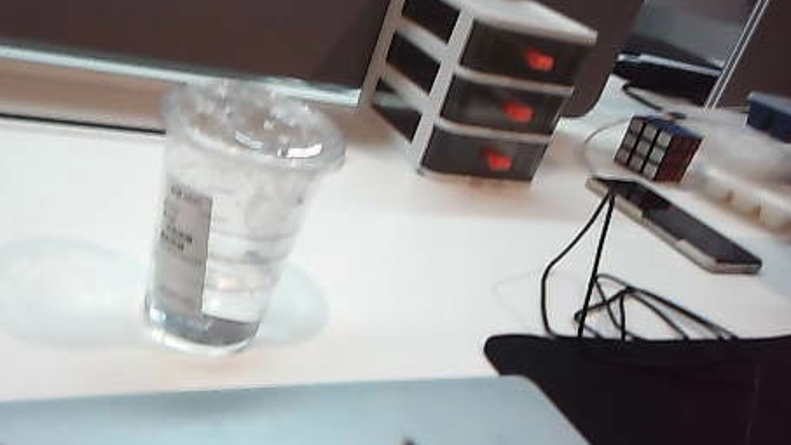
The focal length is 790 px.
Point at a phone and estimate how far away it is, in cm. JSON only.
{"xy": [695, 241], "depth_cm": 73.0}
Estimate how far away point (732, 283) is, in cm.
68.9
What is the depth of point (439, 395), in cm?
39.5
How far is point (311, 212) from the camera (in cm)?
59.3
